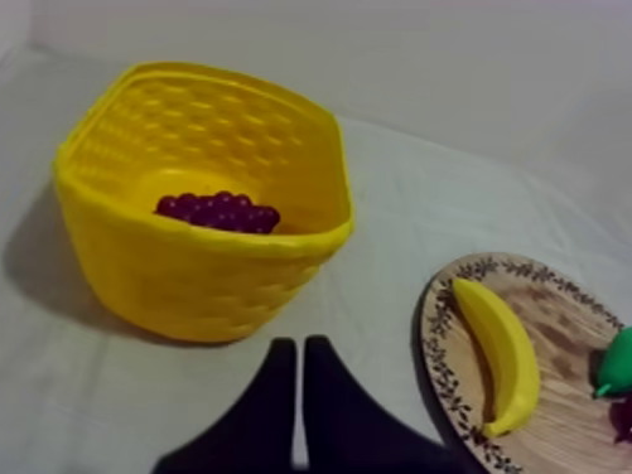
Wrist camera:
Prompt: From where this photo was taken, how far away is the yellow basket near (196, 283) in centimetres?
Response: About 27.2 cm

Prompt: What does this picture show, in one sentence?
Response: A robot gripper is pointed at a pale surface holding a yellow basket with purple grapes inside and a patterned round plate with a banana on it.

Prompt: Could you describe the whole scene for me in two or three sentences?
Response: A yellow basket with a bunch of dark purple grapes in it sits on a pale, cloth-like surface. To the right is a round, wood-toned plate with a dark leafy border, holding a yellow banana, something green and something dark red at the edge of the view. The dark tips of a gripper reach in from the bottom.

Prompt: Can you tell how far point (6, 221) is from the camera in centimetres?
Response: About 35.1 cm

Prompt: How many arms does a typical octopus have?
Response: A typical octopus has eight arms.

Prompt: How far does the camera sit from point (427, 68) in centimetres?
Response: About 65.7 cm

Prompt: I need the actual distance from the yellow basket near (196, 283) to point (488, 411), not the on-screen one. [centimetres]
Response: About 24.7 cm

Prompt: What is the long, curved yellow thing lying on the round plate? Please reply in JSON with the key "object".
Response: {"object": "banana"}

